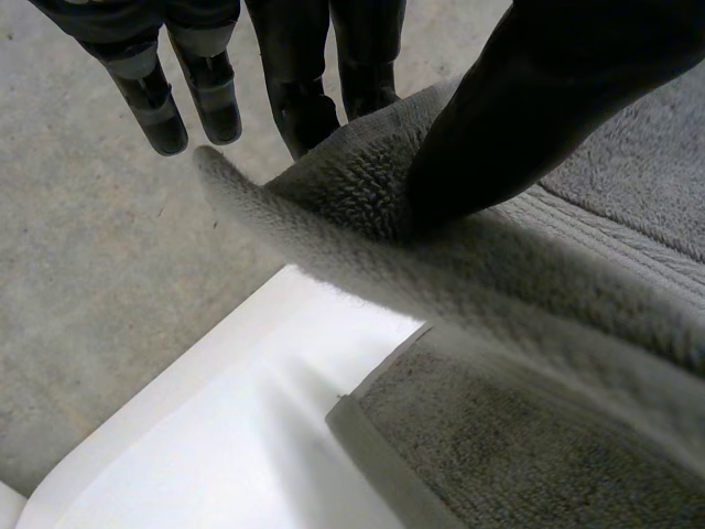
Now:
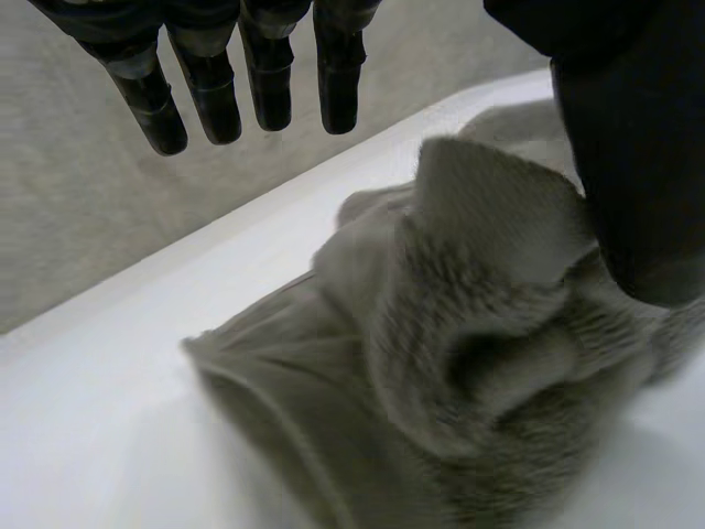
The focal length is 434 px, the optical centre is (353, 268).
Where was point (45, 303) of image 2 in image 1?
[276, 263]
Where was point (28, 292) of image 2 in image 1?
[261, 254]
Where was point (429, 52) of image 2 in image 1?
out of view
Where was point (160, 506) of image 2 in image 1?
out of view
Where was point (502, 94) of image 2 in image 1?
out of view
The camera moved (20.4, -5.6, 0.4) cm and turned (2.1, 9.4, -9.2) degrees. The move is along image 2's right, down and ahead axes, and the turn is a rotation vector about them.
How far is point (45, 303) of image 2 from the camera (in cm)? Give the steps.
Same point in image 1: (276, 263)
Lens distortion: small
Corrected for the turn = (276, 263) rotated by (-2.1, -9.4, 9.2) degrees = (201, 260)
Parallax in x = 201 - 45 = 156 px
Pixels from centre = 201 - 353 = -152 px
Depth = (focal length · move right - pixels from centre · move ahead) / parallax = (434 · 20.4 - (-152) · 0.4) / 156 = (8853.6 - (-60.8)) / 156 = 8914.4 / 156 = 57.1 cm
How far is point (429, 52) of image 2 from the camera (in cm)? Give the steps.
Same point in image 1: out of view, so can't triangulate
Estimated depth ≈ 84.2 cm
